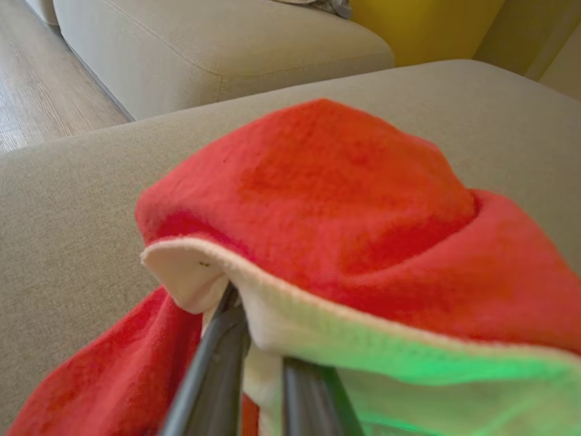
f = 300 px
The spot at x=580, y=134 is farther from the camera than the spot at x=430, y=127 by 2.6 inches.
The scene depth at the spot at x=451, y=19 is 27.2 inches.
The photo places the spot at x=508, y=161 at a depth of 14.3 inches.
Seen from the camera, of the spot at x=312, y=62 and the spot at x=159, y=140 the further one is the spot at x=312, y=62.
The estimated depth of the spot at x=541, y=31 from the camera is 30.0 inches.
